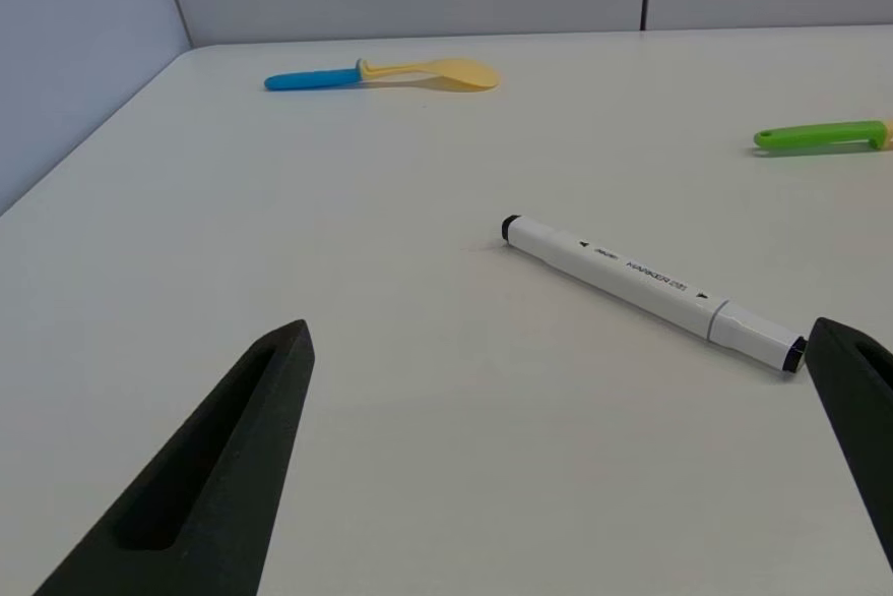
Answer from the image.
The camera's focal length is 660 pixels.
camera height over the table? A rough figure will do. Around 7 in
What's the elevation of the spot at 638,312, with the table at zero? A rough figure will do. Around 0 in
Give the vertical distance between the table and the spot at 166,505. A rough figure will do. Around 4 in
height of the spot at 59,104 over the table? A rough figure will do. Around 1 in
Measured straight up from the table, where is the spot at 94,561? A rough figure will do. Around 5 in
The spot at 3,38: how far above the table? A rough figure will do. Around 3 in
